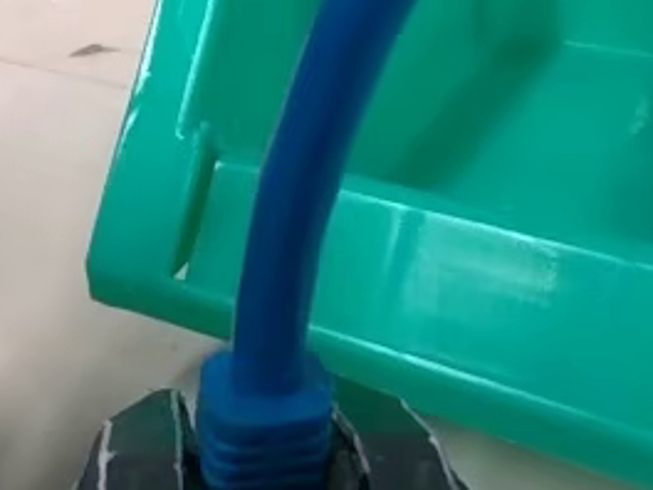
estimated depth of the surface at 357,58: 67 mm
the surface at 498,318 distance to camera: 128 mm
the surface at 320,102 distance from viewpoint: 68 mm
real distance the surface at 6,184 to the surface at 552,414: 172 mm
